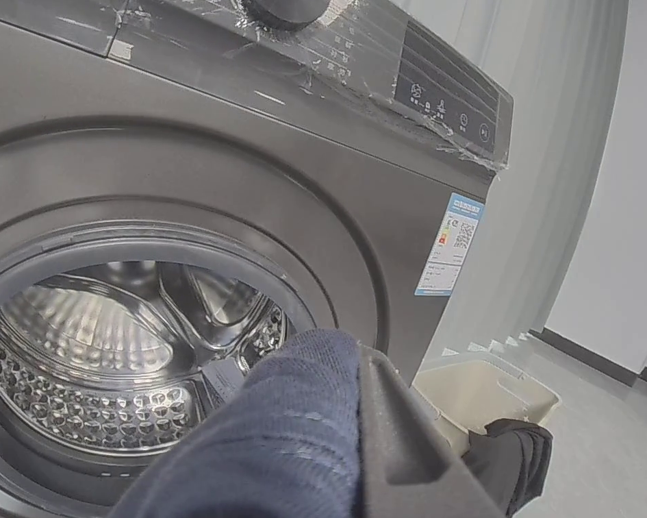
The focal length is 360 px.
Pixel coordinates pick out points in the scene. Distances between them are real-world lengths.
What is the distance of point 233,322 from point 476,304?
1261mm

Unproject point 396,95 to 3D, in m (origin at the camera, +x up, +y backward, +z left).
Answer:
(0.120, -0.242, -0.055)

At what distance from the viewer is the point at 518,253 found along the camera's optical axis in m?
1.614

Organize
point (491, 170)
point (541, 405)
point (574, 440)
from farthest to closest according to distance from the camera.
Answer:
point (574, 440) → point (541, 405) → point (491, 170)

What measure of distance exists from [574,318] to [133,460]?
2.479 m

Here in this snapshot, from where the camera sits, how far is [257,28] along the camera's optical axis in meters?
0.175

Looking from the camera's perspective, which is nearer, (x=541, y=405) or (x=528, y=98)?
(x=541, y=405)

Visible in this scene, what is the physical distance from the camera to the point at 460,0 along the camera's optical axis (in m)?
0.851

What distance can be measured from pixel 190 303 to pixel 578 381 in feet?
6.720

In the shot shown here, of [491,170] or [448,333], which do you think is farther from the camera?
[448,333]

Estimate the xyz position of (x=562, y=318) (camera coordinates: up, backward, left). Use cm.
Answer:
(-46.7, -211.0, -154.9)

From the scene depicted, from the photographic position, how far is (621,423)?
4.339 ft

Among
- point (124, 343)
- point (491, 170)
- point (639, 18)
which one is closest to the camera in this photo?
point (491, 170)

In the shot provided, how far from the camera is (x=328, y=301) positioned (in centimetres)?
31.9

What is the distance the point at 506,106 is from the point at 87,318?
2.107ft

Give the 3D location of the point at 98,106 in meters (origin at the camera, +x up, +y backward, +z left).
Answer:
(0.076, -0.162, 0.125)

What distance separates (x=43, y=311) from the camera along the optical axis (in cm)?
46.5

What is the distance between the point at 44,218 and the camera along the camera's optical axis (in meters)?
0.182

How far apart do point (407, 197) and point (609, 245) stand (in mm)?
2322

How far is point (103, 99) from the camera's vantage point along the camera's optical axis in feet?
0.528

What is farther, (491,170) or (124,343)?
(124,343)

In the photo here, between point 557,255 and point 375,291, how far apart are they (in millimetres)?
2090

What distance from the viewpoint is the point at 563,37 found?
1220mm
